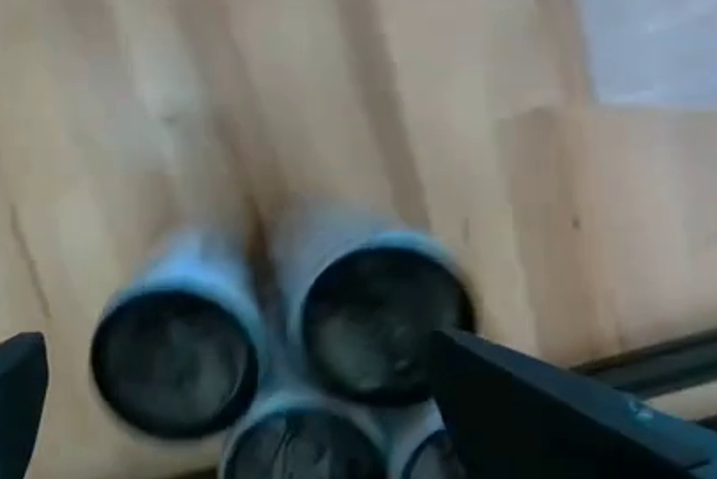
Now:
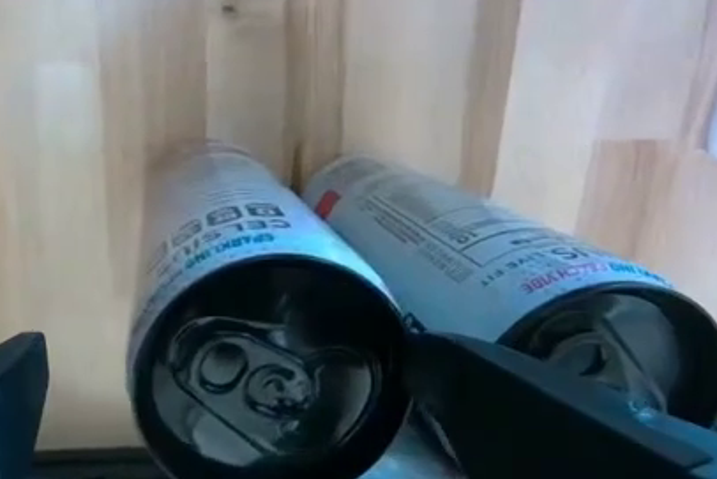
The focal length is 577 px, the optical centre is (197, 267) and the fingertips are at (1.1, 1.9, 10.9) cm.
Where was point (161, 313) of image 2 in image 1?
[94, 340]
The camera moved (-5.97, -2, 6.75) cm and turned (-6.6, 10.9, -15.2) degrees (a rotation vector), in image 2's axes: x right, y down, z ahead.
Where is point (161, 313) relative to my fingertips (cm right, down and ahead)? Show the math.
Match in image 1: (94, 340)
Lens distortion: small
Corrected for the turn = (94, 340) rotated by (6.6, -10.9, 15.2) degrees = (-30, 230)
Disparity in x = -30 − 161 = -191 px
Pixels from centre = -30 − 197 = -227 px
Depth = (focal length × move right − pixels from centre × move ahead) ÷ disparity = (577 × (-5.97) − (-227) × 6.75) ÷ (-191) = (-3444.69 − (-1532.25)) ÷ (-191) = -1912.44 ÷ (-191) = 10.0 cm
Right of the camera = (x − centre x) × depth ÷ focal length = (161 − 197) × 10.0 ÷ 577 = -0.6 cm
Down from the camera = (y − centre y) × depth ÷ focal length = (313 − 267) × 10.0 ÷ 577 = 0.8 cm
From the fingertips = (right, down, depth) − fingertips = (-0.6, 0.8, 10.0) − (1.1, 1.9, 10.9) = (-1.7, -1.1, -0.9) cm
Would closing now pinch that exact spot? maybe
